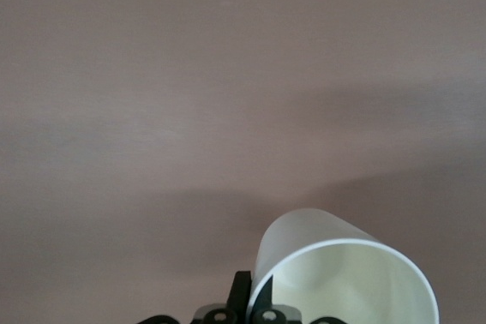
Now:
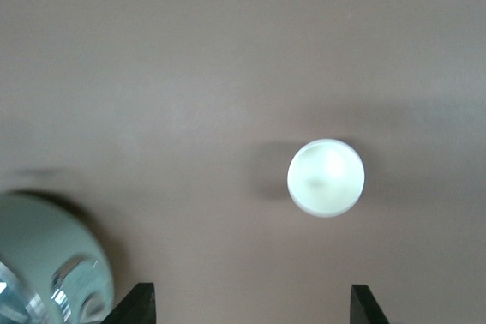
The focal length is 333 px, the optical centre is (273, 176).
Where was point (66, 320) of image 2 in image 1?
out of view
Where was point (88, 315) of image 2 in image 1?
out of view
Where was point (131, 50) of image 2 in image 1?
out of view
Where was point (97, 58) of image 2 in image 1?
out of view
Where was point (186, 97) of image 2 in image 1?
out of view
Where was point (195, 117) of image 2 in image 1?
[14, 160]
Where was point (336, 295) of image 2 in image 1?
out of view
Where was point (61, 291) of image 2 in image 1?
out of view
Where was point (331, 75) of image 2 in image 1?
[205, 90]
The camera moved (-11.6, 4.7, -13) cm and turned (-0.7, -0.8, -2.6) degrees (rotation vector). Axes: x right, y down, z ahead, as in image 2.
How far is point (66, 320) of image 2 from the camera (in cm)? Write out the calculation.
Same point in image 1: out of view, so can't triangulate
Depth ≈ 33.7 cm
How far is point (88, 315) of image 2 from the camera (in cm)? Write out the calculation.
Same point in image 1: out of view, so can't triangulate
Depth ≈ 36.4 cm
